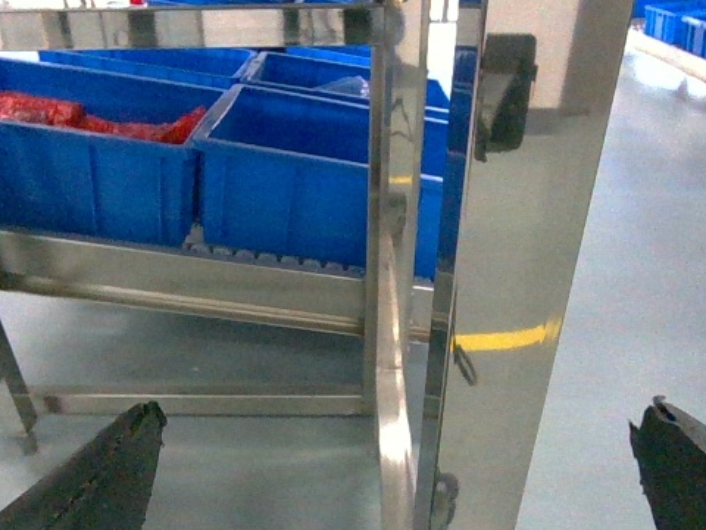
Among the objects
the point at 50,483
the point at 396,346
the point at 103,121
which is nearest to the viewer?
the point at 50,483

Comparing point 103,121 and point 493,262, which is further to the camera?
point 103,121

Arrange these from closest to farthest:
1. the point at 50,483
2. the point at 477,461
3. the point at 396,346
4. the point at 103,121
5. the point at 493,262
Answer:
the point at 50,483 → the point at 493,262 → the point at 477,461 → the point at 396,346 → the point at 103,121

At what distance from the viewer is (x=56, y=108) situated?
1.089 m

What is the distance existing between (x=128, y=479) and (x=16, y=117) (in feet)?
3.701

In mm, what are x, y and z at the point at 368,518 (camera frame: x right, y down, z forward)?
(22, 366, 836)

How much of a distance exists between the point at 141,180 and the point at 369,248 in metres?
0.351

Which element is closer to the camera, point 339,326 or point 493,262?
point 493,262

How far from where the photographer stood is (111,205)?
2.904 feet

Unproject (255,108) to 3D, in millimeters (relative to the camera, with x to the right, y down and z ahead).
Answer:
(-188, -298, 1134)

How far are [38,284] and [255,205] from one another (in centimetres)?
36.0

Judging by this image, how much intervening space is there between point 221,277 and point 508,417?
28.69 inches

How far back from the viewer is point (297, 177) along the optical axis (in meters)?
0.869

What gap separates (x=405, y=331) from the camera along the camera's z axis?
0.805m

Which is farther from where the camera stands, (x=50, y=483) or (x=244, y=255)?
(x=244, y=255)

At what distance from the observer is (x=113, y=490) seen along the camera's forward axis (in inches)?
3.33

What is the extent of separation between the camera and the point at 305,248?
93.5cm

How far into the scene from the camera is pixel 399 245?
0.759 metres

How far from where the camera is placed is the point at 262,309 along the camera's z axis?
92.5cm

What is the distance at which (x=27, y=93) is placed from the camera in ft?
3.656

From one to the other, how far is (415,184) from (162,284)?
429mm

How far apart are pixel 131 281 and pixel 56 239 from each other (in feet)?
0.400

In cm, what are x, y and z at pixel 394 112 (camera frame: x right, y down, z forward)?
(4.7, -17.2, 67.6)
